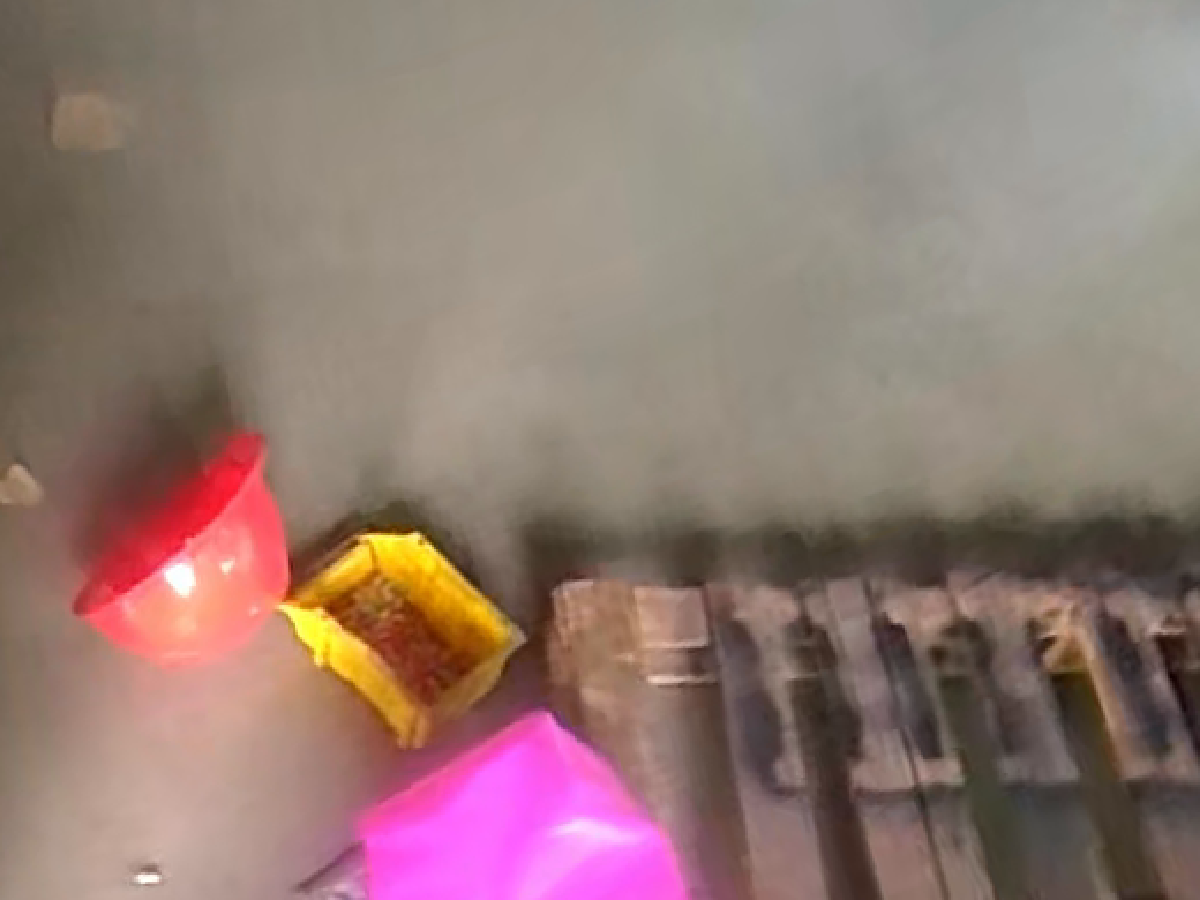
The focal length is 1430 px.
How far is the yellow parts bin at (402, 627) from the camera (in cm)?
161.3
